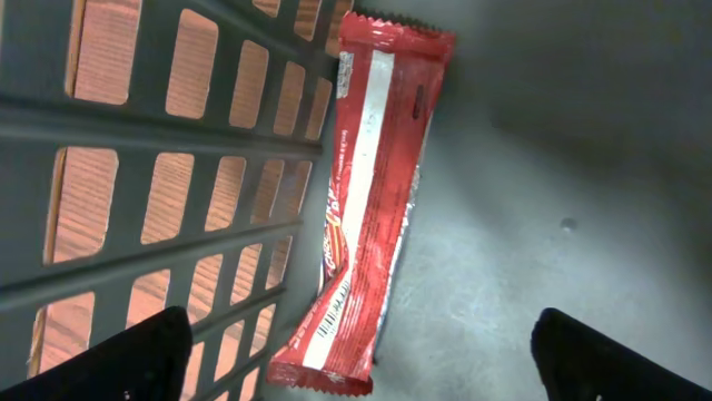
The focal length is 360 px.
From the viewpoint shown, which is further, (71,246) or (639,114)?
(71,246)

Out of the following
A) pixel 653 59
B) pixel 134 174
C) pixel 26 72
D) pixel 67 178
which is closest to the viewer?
pixel 26 72

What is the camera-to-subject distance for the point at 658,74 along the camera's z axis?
142mm

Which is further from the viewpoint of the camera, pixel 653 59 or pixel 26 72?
pixel 653 59

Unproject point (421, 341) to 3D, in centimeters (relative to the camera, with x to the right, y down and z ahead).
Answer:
(3.1, 6.9, 17.9)

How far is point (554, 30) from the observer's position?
15.0cm

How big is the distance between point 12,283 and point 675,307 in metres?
0.216

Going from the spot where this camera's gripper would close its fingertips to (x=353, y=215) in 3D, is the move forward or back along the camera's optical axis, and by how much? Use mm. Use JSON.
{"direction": "forward", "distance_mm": 59}

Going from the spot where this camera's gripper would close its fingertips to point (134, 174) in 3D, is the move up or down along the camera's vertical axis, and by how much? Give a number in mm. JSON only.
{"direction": "up", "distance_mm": 40}

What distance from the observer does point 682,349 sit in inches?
5.85

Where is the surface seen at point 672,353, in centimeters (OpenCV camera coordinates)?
(13.1, 6.4, 15.0)

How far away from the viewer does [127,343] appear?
75mm

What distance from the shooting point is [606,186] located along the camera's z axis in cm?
15.0

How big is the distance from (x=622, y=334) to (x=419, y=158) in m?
0.116

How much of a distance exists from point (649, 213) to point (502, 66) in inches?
3.39

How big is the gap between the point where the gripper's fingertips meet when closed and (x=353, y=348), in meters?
0.074

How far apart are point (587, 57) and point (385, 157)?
0.305 ft

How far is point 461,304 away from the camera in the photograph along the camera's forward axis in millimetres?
172

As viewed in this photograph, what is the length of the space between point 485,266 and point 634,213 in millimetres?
64

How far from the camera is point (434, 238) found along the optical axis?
0.172m

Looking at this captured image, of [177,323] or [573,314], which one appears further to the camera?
[573,314]

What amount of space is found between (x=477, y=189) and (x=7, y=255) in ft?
0.511

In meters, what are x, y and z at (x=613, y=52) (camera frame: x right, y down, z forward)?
(0.103, -0.060, 0.145)

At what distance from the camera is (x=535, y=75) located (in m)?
0.153

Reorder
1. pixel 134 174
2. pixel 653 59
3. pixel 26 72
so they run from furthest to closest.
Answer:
pixel 653 59, pixel 134 174, pixel 26 72

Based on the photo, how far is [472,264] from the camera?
169mm

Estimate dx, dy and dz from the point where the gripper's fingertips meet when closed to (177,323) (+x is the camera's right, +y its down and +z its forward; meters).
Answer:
(-0.047, -0.002, -0.001)
